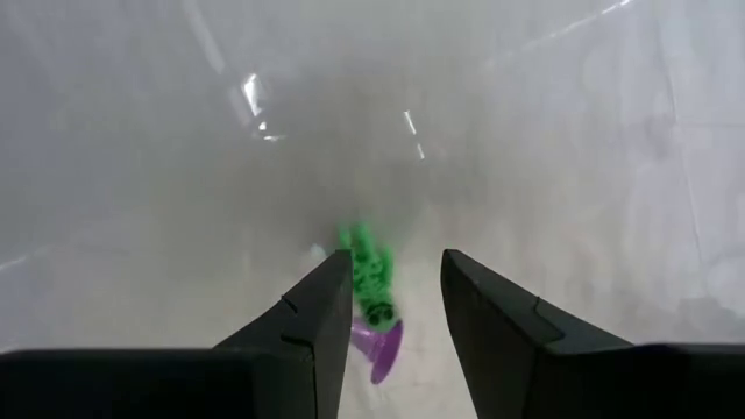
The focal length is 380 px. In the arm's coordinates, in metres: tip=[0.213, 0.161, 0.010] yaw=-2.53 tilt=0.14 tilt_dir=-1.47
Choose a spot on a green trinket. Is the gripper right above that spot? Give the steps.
Green trinket: at (371, 274)
Where the gripper would land: (398, 249)
Error right in the image: about -0.009 m
Error up in the image: about -0.004 m
Image right, in the arm's axes = (cos(yaw), sin(yaw)) = (cos(-2.53), sin(-2.53)) = (-0.819, -0.574)
Image up, in the arm's axes = (-sin(yaw), cos(yaw)) = (0.574, -0.819)
Move = error right * image right + error up * image up = -0.009 * (-0.819, -0.574) + (-0.004) * (0.574, -0.819) = (0.005, 0.008) m
New position = tip + move = (0.213, 0.161) + (0.005, 0.008) = (0.218, 0.169) m
Length of the move = sqrt(0.005^2 + 0.008^2) = 0.009 m
Lined up (within 0.02 m)? 0.009 < 0.02, so yes
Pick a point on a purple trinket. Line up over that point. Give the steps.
Purple trinket: at (381, 347)
Where the gripper would land: (398, 249)
Error right in the image: about -0.006 m
Error up in the image: about -0.034 m
Image right, in the arm's axes = (cos(yaw), sin(yaw)) = (cos(-2.53), sin(-2.53)) = (-0.819, -0.574)
Image up, in the arm's axes = (-sin(yaw), cos(yaw)) = (0.574, -0.819)
Move = error right * image right + error up * image up = -0.006 * (-0.819, -0.574) + (-0.034) * (0.574, -0.819) = (-0.015, 0.031) m
New position = tip + move = (0.213, 0.161) + (-0.015, 0.031) = (0.198, 0.192) m
Length of the move = sqrt((-0.015)^2 + 0.031^2) = 0.034 m
Already lined up (within 0.02 m)? 0.034 >= 0.02, so no
